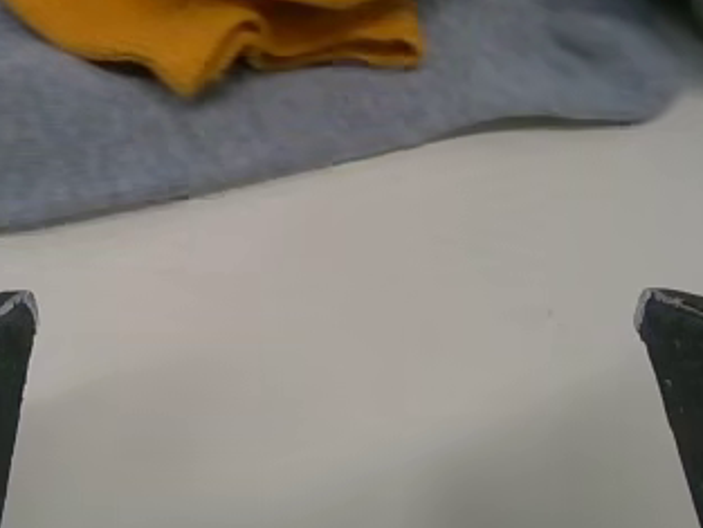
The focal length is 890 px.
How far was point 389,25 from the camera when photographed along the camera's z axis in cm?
19.1

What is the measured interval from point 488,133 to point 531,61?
24mm

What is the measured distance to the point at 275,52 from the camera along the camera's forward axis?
0.596 feet

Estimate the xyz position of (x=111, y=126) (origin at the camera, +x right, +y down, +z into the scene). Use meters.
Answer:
(-0.046, -0.026, 0.166)

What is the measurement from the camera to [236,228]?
165 millimetres

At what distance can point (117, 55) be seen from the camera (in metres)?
0.171

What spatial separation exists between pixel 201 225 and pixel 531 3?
10.5 centimetres

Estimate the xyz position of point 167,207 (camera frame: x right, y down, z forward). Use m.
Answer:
(-0.035, -0.011, 0.165)

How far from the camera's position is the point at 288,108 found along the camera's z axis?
0.182 m

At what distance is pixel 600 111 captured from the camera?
202mm

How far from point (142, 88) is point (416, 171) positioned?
0.190ft

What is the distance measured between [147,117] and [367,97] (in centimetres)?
4.8

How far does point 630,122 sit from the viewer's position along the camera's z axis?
20.5 centimetres

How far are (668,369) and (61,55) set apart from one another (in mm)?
129

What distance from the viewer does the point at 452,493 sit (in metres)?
0.131

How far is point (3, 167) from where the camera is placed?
0.155 metres

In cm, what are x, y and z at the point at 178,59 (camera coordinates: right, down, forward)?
(-3.3, -3.9, 16.8)
